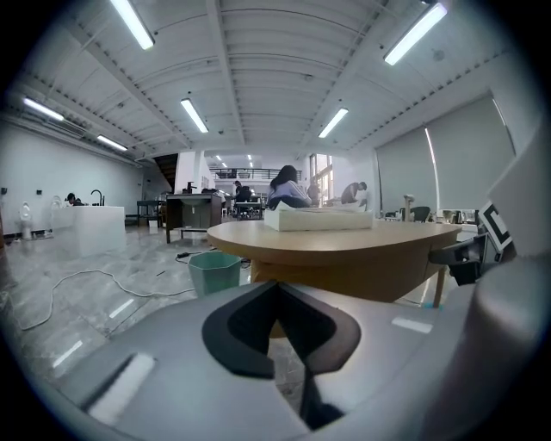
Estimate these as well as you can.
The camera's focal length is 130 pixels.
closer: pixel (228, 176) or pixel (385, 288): Pixel (385, 288).
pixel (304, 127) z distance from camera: 321 cm.
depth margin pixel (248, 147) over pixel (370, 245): 381 cm.
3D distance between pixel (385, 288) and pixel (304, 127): 412 cm.
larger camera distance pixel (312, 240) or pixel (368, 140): Pixel (368, 140).
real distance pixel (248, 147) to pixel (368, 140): 387 cm.
